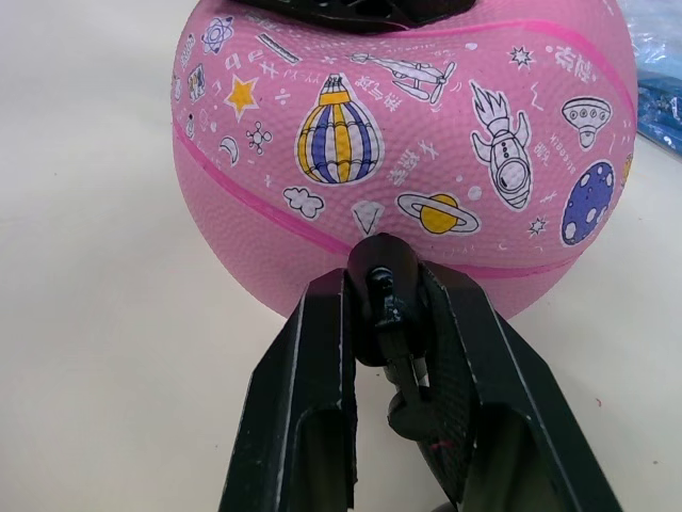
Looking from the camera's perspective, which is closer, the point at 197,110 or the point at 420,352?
the point at 420,352

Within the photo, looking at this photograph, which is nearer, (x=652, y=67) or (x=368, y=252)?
(x=368, y=252)

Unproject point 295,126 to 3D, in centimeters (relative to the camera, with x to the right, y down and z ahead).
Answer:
(-1.0, -2.8, 9.3)

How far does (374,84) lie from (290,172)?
2.7 cm

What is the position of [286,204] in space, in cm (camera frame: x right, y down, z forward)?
(-1.3, -1.2, 10.2)

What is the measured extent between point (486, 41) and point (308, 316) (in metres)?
0.076

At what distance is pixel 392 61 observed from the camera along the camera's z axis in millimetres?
94

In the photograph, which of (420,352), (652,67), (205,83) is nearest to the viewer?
(420,352)

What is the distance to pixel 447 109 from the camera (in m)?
0.089

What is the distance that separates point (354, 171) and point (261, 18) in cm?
4.8

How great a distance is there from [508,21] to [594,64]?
25 millimetres

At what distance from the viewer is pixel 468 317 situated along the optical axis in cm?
7.1

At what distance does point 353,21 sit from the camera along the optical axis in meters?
0.096

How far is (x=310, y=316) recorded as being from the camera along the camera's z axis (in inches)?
2.94

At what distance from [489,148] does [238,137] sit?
5.8 cm

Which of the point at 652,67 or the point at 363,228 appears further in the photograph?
the point at 652,67

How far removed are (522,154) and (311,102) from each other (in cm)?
4.9

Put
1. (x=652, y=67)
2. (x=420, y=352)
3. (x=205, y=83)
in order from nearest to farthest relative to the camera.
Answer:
(x=420, y=352) < (x=205, y=83) < (x=652, y=67)

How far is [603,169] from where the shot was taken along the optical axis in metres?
0.109

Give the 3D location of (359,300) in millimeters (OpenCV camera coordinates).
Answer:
(4, 9, 83)

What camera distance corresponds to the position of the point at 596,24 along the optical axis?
0.348 feet

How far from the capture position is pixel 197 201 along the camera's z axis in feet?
0.410

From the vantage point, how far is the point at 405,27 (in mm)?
96
